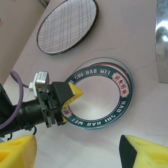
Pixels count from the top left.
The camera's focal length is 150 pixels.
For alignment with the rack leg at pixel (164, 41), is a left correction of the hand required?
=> No.
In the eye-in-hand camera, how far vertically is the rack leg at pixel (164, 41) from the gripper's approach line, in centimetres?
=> Up by 3.8 centimetres.
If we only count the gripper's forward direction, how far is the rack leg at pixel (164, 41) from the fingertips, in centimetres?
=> Roughly 16.6 centimetres.
